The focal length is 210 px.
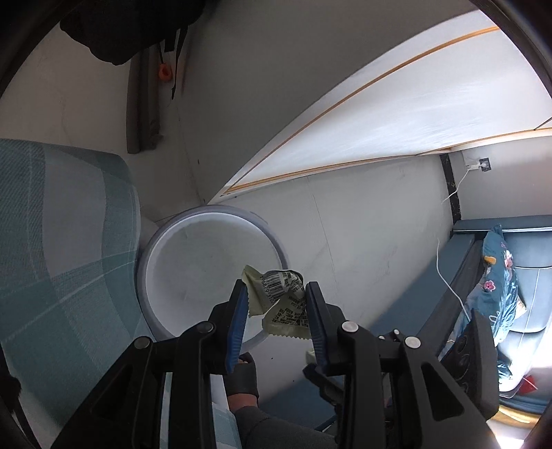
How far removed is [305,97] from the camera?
0.310ft

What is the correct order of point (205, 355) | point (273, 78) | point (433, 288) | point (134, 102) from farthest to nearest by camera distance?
point (433, 288), point (134, 102), point (273, 78), point (205, 355)

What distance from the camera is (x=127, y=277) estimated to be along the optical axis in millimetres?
177

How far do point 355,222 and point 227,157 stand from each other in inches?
21.32

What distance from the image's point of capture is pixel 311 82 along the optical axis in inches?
3.25

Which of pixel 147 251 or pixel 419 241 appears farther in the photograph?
pixel 419 241

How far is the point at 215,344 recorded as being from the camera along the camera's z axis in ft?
0.22

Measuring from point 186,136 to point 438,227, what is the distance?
1.33 metres

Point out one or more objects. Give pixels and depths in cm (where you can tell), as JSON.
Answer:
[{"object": "white bin", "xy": [179, 242]}, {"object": "crumpled wrapper", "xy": [279, 300], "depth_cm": 11.2}]

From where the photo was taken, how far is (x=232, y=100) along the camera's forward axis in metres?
0.15

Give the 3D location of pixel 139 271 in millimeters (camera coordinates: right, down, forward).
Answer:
(-155, 41, 205)

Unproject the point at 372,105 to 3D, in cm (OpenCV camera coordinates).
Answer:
(6.8, -9.2, 11.8)

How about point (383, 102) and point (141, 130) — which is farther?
point (141, 130)

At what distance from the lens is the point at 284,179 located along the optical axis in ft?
1.37

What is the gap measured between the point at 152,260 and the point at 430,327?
74.9 centimetres

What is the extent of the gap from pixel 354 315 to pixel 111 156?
0.74 meters

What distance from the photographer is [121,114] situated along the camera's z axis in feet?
1.15

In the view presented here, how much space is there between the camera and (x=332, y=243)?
61.0 centimetres
